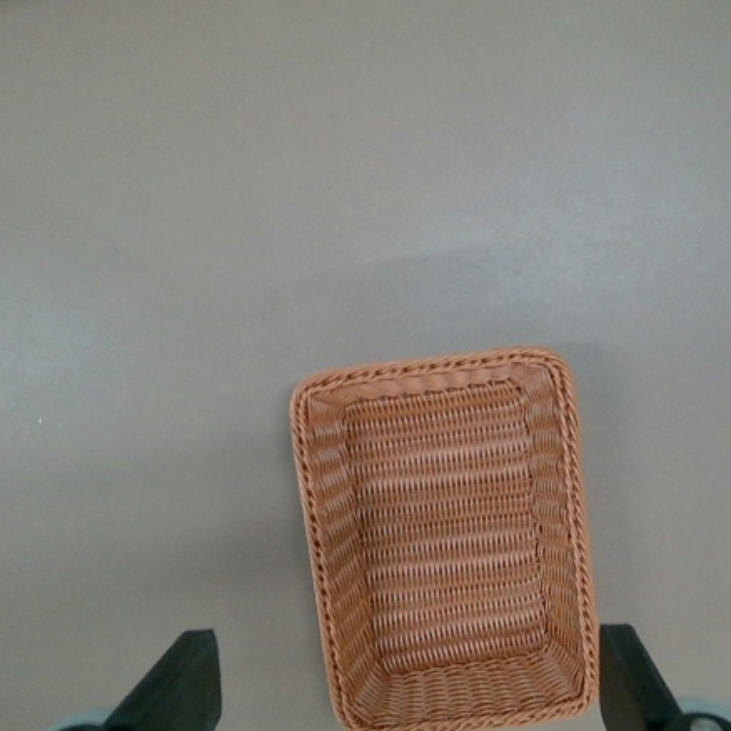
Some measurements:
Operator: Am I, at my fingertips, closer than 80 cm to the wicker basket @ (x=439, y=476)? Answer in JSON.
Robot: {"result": true}
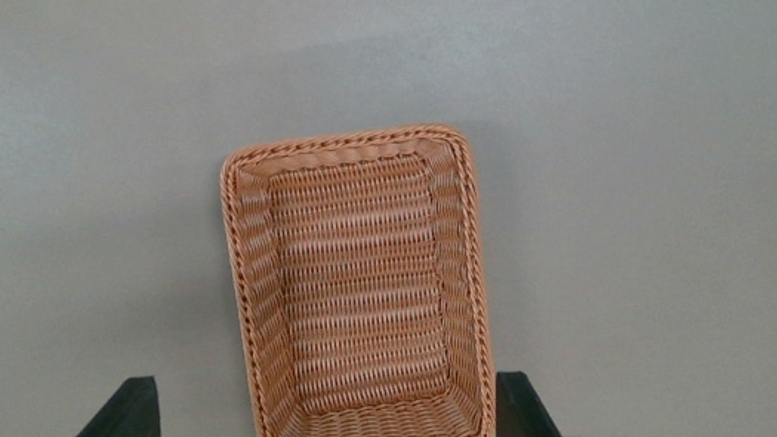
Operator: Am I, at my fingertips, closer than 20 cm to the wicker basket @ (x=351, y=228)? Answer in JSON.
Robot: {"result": false}
